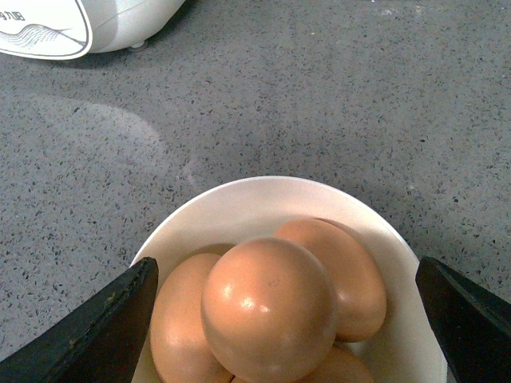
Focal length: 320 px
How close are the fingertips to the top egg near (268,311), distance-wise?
around 0.024 m
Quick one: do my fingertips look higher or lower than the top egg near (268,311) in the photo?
higher
